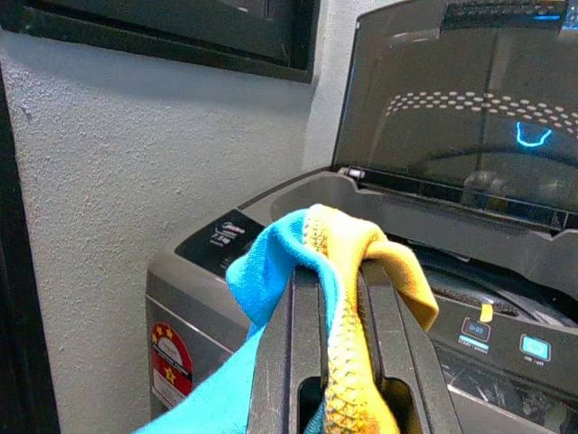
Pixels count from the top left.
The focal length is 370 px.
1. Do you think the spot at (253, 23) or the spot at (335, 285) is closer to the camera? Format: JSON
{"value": "spot at (335, 285)"}
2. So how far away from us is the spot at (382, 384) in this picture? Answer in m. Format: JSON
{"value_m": 0.066}
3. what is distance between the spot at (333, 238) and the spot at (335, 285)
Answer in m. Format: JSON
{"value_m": 0.017}
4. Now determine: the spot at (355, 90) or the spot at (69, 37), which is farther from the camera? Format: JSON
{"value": "spot at (355, 90)"}
